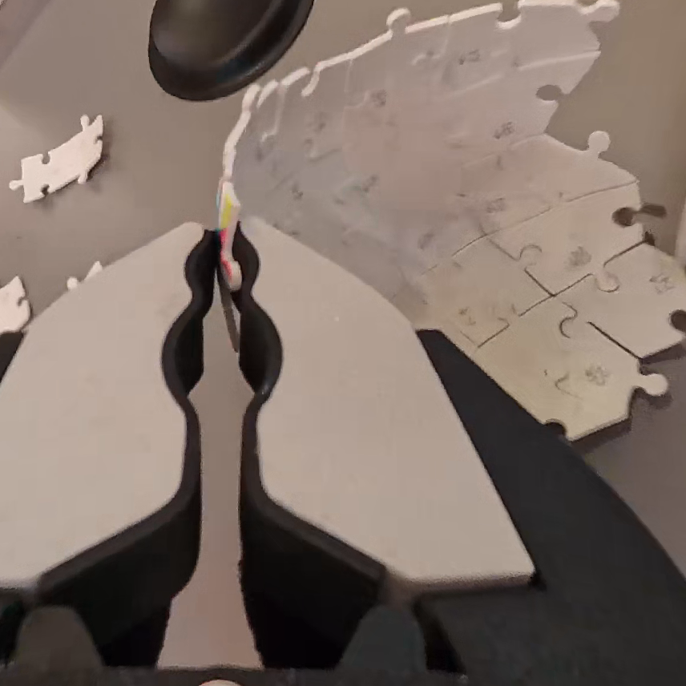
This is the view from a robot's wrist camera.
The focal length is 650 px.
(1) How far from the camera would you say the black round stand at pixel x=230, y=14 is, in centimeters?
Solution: 26.7 centimeters
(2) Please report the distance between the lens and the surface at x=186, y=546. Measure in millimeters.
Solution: 75 millimeters
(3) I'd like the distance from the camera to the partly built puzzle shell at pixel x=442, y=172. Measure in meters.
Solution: 0.190 meters
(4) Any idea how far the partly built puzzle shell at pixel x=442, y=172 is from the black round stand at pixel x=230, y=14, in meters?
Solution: 0.145 meters
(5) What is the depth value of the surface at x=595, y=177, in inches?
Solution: 7.5 inches
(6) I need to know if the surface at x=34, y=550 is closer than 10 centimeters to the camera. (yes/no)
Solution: yes
